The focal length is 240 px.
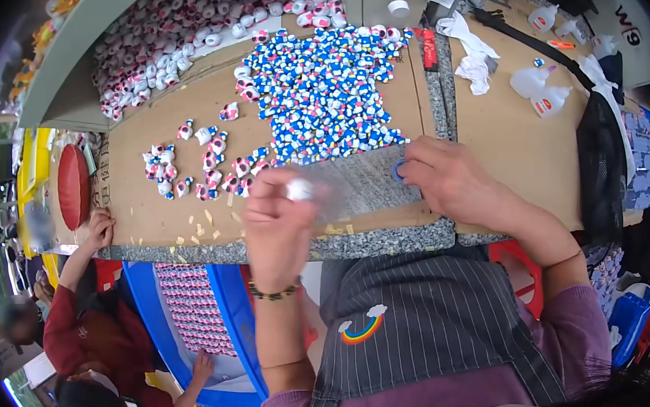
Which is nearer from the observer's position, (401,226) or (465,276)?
(465,276)

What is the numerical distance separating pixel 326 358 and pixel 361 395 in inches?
2.93

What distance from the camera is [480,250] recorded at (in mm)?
399

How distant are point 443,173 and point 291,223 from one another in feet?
0.48

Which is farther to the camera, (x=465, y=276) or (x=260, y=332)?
(x=260, y=332)

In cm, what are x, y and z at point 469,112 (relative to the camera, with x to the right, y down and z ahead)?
(20.6, -13.3, 28.5)

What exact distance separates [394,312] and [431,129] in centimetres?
23.8

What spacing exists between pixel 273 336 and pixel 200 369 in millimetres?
667

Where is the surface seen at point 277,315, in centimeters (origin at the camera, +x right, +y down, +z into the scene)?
(-6.1, 14.0, 27.7)

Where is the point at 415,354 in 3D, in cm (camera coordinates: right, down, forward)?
(8.1, 13.7, 17.8)

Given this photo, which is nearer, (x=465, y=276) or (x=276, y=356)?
(x=465, y=276)

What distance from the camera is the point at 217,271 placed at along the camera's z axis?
1.724 ft

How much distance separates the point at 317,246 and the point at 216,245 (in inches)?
6.80

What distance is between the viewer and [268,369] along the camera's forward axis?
0.31 m

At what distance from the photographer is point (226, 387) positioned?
634mm

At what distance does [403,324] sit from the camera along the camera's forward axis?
213mm

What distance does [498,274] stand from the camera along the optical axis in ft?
0.73

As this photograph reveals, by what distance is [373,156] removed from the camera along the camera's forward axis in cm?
29.2

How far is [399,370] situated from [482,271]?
14.7 centimetres

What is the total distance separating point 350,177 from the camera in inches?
11.73

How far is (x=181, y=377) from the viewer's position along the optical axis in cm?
62.8
